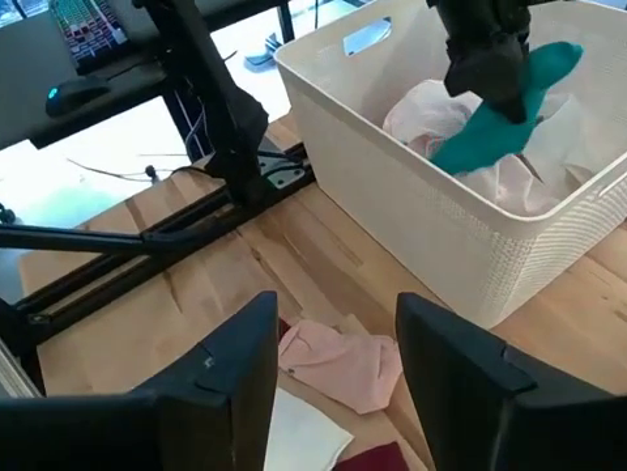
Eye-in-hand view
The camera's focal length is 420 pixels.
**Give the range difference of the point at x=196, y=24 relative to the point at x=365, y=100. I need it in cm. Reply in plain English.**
Looks like -17 cm.

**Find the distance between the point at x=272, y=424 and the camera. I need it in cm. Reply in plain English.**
About 43 cm from the camera.

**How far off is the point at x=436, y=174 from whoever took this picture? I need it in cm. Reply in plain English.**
Estimated at 34 cm.

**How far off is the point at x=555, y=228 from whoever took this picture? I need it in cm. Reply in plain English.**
The camera is 33 cm from the point at x=555, y=228.

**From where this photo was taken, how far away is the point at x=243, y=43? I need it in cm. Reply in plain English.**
I'd say 270 cm.

